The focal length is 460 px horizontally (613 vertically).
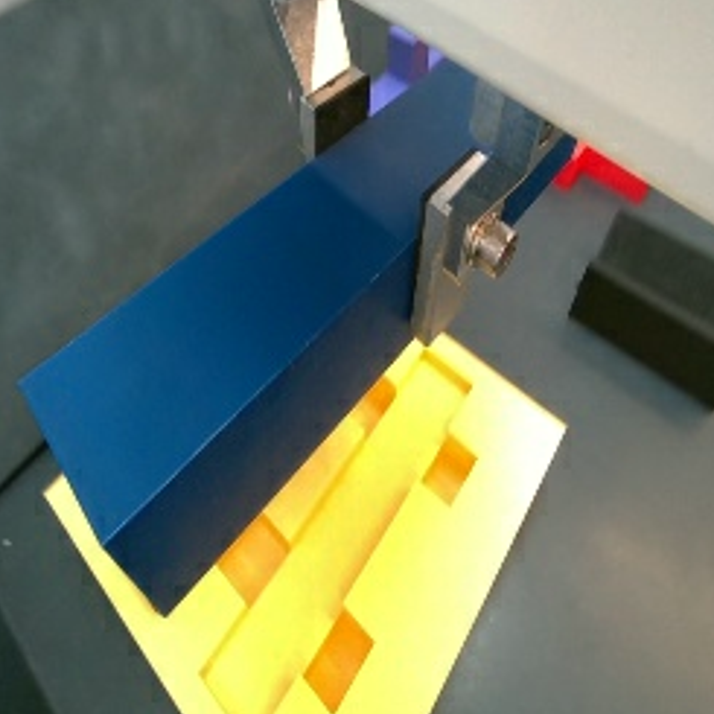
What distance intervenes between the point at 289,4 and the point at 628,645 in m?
0.316

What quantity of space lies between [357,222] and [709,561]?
0.316 meters

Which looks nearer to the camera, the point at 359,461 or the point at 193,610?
the point at 193,610

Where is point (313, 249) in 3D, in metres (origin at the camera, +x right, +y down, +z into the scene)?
(-0.012, -0.022, 0.124)

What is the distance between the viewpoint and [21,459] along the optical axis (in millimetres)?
334

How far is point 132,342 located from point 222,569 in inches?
7.75

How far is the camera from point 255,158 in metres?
0.443

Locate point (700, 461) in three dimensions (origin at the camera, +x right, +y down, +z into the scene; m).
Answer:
(0.251, 0.058, 0.332)

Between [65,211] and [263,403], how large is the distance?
334 mm

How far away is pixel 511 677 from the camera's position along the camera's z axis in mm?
272

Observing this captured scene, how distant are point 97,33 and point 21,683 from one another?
358mm

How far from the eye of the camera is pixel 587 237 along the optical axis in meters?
0.441

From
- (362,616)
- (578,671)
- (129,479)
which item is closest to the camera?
(129,479)

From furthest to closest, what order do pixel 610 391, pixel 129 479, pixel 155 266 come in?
pixel 155 266 > pixel 610 391 > pixel 129 479

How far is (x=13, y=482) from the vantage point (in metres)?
0.335

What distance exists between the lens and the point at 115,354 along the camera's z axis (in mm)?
107

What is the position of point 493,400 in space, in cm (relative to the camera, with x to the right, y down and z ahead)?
(8.9, 2.1, 29.7)

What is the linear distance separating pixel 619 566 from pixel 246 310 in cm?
29.6

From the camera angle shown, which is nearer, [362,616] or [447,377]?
[362,616]

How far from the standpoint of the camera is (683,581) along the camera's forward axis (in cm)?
29.5

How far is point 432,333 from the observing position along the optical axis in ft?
0.479

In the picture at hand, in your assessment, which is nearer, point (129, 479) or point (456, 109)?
point (129, 479)

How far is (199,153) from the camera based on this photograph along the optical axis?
0.413m
